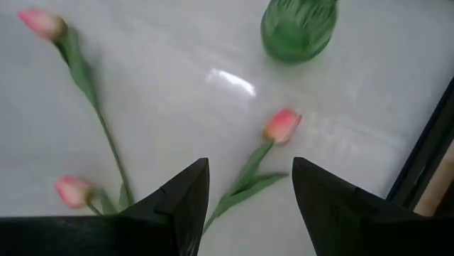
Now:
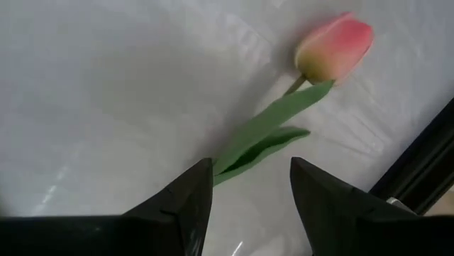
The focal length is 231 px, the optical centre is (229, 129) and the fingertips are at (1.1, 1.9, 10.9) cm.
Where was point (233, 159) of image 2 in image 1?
[236, 190]
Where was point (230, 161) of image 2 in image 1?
[235, 191]
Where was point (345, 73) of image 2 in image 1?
[282, 135]
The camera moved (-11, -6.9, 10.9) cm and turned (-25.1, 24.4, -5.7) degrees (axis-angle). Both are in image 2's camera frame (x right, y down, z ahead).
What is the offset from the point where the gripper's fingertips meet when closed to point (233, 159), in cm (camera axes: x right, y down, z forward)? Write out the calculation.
Match in image 1: (236, 190)
Lens distortion: small
With the camera's turn undone = (236, 190) rotated by (25.1, -24.4, 5.7) degrees = (130, 81)
Disparity in x = 130 - 233 = -103 px
Pixels from centre = 130 - 229 = -99 px
Depth = (focal length * move right - pixels from centre * move ahead) / disparity = (231 * (-11) - (-99) * 10.9) / (-103) = (-2541 - (-1079.1)) / (-103) = -1461.9 / (-103) = 14.2 cm
Right of the camera = (x - centre x) * depth / focal length = (233 - 229) * 14.2 / 231 = 0.2 cm
Down from the camera = (y - centre y) * depth / focal length = (159 - 129) * 14.2 / 231 = 1.8 cm
From the fingertips = (right, down, depth) - fingertips = (0.2, 1.8, 14.2) - (1.1, 1.9, 10.9) = (-0.9, -0.1, 3.3) cm
Between the fingers? no
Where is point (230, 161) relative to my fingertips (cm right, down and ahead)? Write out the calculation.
Match in image 1: (235, 191)
Lens distortion: small
With the camera's turn undone = (235, 191) rotated by (25.1, -24.4, 5.7) degrees = (129, 82)
Disparity in x = 129 - 230 = -101 px
Pixels from centre = 129 - 229 = -100 px
Depth = (focal length * move right - pixels from centre * move ahead) / disparity = (231 * (-11) - (-100) * 10.9) / (-101) = (-2541 - (-1090)) / (-101) = -1451 / (-101) = 14.4 cm
Right of the camera = (x - centre x) * depth / focal length = (230 - 229) * 14.4 / 231 = 0.1 cm
Down from the camera = (y - centre y) * depth / focal length = (161 - 129) * 14.4 / 231 = 2.0 cm
From the fingertips = (right, down, depth) - fingertips = (0.1, 2.0, 14.4) - (1.1, 1.9, 10.9) = (-1.0, 0.1, 3.5) cm
Between the fingers? no
